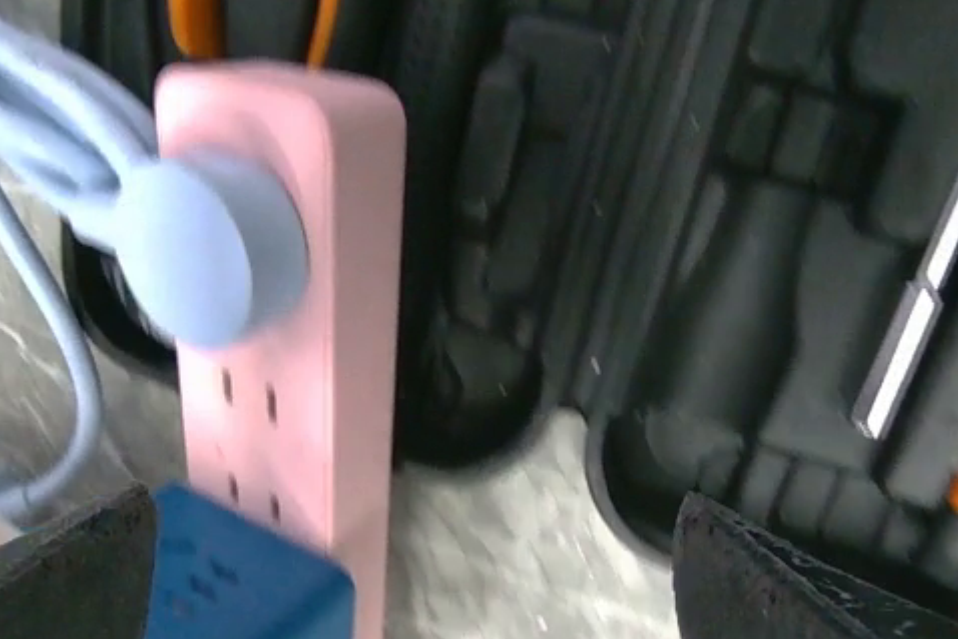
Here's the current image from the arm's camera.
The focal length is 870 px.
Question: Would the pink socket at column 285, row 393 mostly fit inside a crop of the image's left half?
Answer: Yes

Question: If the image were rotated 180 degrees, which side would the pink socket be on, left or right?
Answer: Right

